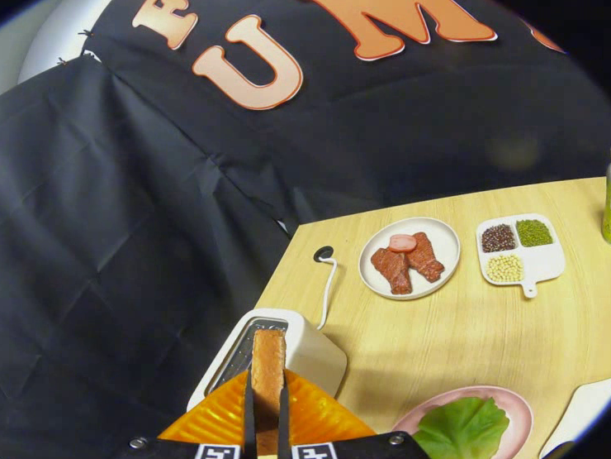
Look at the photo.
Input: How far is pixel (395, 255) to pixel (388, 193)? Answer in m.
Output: Close to 0.375 m.
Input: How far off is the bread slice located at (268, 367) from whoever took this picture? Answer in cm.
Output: Roughly 11.6 cm.
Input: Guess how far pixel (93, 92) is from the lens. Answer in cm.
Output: 68.4 cm from the camera.
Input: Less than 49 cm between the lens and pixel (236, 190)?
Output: No.
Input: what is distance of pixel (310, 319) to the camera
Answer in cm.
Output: 51.1 cm, roughly.
